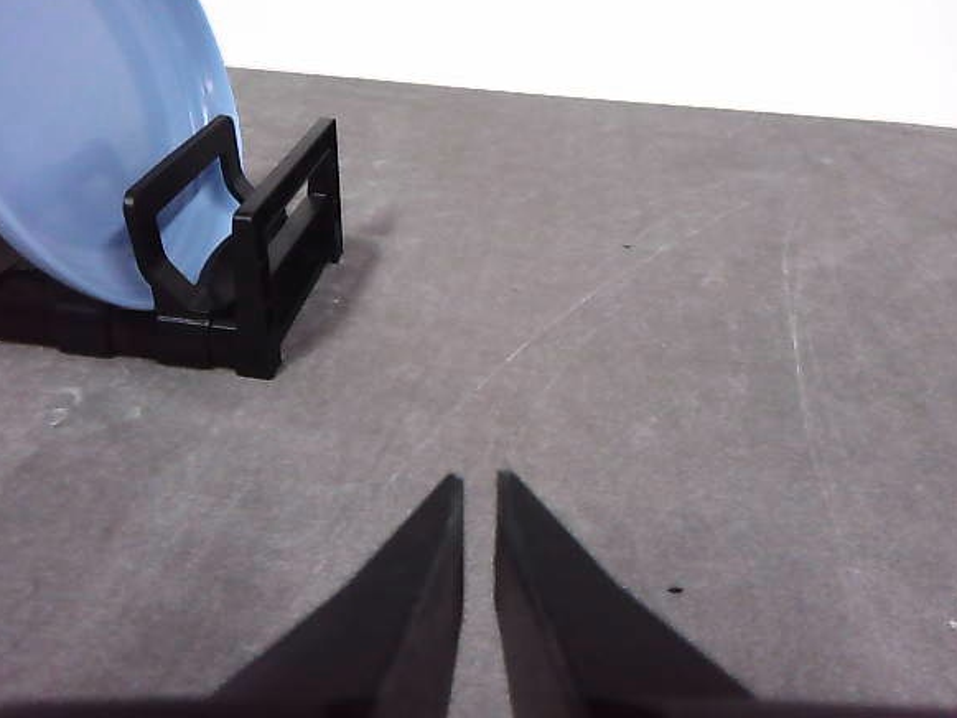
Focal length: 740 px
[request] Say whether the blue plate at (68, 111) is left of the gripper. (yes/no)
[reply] yes
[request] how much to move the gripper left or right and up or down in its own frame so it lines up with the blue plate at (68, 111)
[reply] Go 17.8 centimeters left and 4.0 centimeters up.
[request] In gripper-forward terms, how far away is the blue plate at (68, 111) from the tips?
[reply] 23.2 centimeters more.
